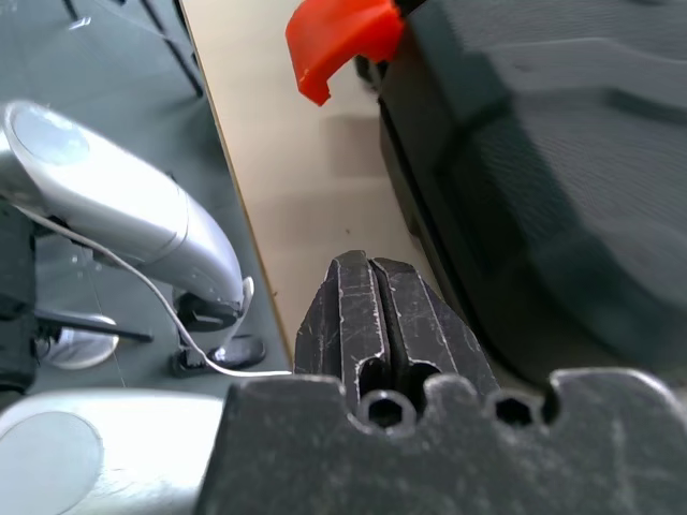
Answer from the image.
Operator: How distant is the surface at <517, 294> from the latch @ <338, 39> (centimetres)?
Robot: Approx. 9.3 cm
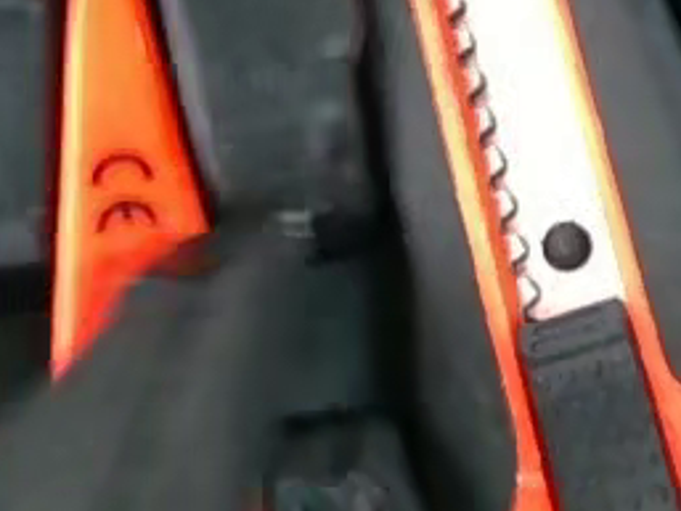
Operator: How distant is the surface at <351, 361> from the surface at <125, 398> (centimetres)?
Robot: Approx. 3.9 cm
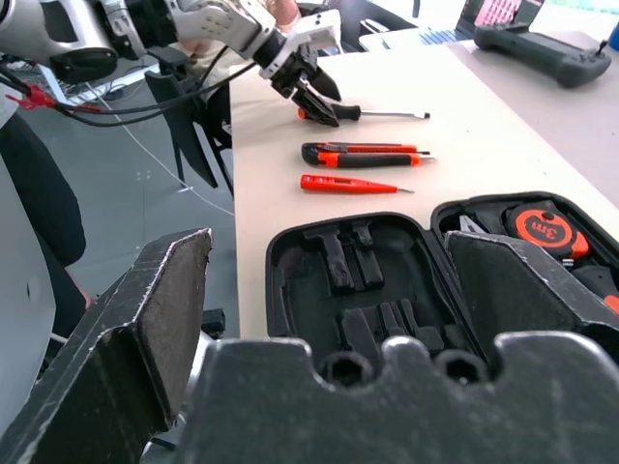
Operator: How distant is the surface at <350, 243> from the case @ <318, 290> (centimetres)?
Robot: Approx. 5.5 cm
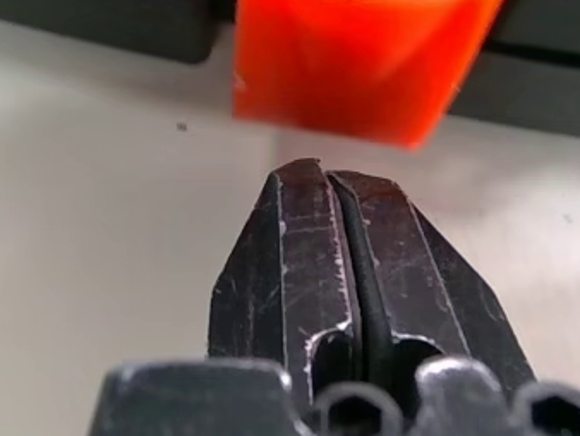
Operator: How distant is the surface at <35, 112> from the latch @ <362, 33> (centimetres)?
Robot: Approx. 6.3 cm
